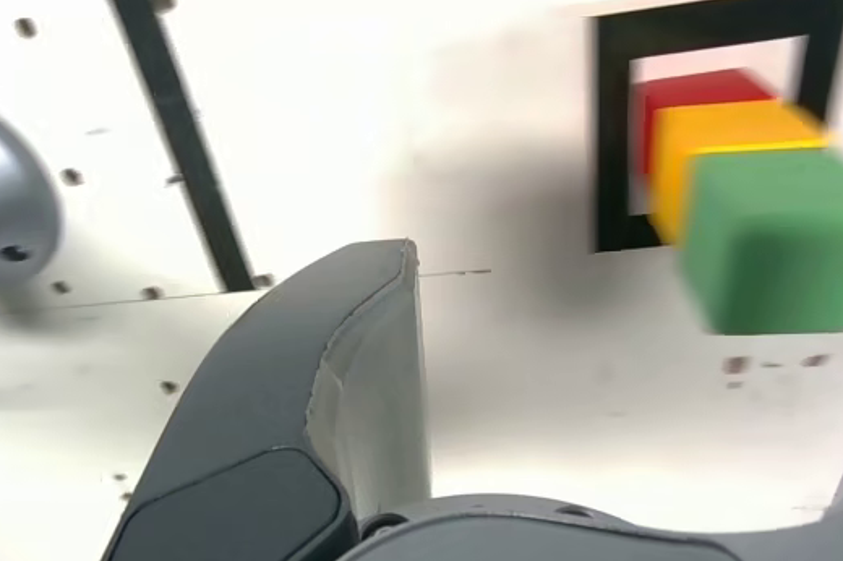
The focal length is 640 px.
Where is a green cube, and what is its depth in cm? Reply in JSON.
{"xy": [790, 226], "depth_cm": 16.2}
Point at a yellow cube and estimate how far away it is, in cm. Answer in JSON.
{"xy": [749, 125], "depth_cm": 20.5}
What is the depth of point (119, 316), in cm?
34.8
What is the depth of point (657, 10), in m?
0.242
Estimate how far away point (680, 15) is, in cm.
24.2
